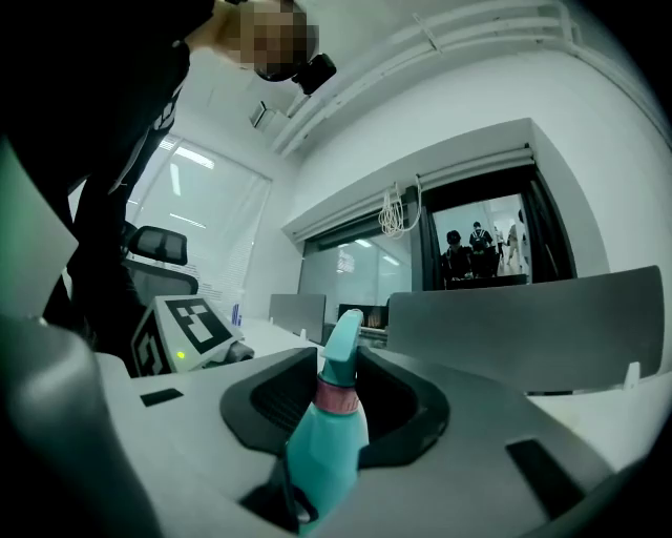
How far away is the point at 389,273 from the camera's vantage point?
1191 millimetres

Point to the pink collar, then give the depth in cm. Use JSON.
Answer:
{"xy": [337, 397], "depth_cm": 8.3}

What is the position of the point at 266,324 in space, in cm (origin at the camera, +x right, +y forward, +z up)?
(-56.2, 116.8, -42.7)

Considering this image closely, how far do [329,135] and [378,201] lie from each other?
132.5 centimetres

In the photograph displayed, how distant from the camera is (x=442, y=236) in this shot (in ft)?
3.202

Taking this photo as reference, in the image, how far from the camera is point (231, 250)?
1392mm

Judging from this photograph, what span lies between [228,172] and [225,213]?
0.473 metres

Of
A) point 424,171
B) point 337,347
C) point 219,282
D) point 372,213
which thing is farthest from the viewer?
point 219,282

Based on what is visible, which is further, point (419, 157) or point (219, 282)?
point (219, 282)

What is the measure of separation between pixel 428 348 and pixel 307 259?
1.674 m

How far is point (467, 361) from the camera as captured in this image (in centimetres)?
28.1

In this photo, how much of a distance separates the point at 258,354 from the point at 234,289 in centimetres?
116.9

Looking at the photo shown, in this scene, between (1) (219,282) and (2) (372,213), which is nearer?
(2) (372,213)

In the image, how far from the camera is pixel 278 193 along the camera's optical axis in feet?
5.614

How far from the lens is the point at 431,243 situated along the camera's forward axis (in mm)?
862

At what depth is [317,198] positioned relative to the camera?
1.277 m

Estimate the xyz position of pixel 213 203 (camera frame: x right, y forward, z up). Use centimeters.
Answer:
(-121.0, 126.6, 65.7)

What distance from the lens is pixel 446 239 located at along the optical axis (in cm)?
95.7
